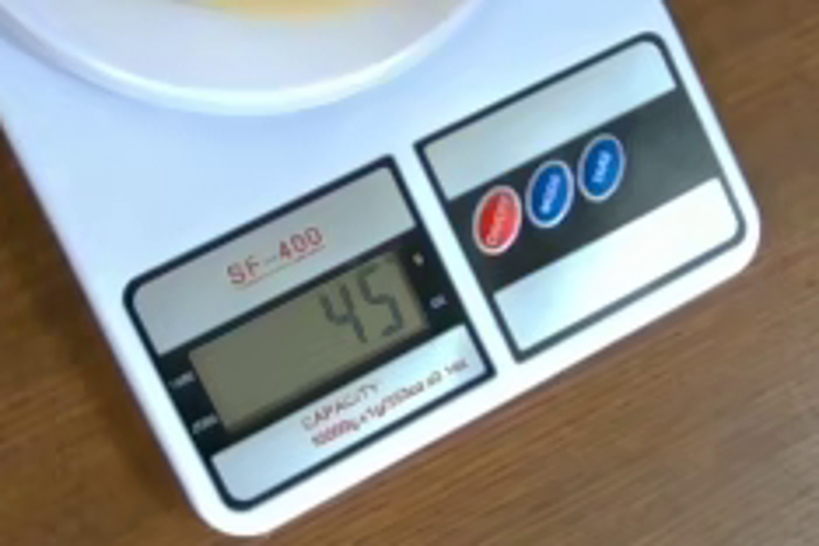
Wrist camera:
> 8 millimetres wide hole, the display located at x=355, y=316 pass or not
no
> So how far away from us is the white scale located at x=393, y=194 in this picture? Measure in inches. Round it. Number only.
10
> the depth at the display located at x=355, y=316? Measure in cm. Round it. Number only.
25
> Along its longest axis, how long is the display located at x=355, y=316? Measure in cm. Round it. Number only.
5
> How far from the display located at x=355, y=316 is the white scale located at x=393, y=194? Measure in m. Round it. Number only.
0.03
